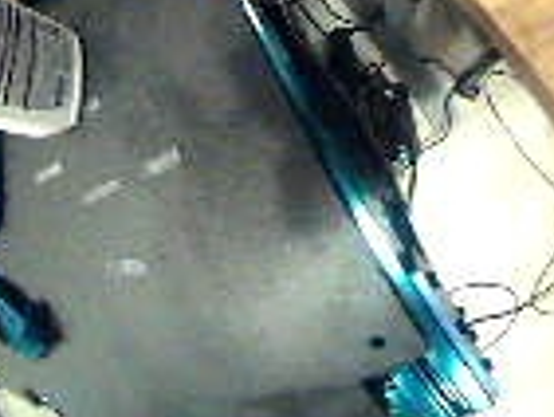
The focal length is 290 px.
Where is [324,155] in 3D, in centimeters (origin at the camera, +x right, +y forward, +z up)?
(2.9, 18.3, 3.1)

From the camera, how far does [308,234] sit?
18.5cm

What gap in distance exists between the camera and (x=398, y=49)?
2.677ft

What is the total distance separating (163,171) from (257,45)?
0.11m

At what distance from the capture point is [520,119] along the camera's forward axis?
74.1cm

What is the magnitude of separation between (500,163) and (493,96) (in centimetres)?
21.1

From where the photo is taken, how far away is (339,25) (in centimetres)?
86.3

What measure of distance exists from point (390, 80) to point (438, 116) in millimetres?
189

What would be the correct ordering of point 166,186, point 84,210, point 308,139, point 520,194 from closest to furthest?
1. point 308,139
2. point 166,186
3. point 84,210
4. point 520,194

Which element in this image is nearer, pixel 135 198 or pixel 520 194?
pixel 135 198

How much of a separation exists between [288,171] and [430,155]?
82.2 centimetres

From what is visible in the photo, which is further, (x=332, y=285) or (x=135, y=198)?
(x=135, y=198)

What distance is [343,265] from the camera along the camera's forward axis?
18.2 centimetres

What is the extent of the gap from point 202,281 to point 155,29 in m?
0.19

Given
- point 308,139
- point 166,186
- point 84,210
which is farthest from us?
point 84,210

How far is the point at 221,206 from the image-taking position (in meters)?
0.20

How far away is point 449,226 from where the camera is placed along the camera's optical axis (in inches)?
34.65

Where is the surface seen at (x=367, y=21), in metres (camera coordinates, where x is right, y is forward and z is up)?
(0.310, 0.822, 0.590)

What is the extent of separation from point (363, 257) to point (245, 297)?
7.8 centimetres

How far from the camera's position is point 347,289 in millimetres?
184

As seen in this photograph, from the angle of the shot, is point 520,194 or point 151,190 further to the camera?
point 520,194

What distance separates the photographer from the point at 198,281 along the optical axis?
217 mm

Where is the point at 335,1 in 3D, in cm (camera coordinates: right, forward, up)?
(21.0, 84.6, 69.4)
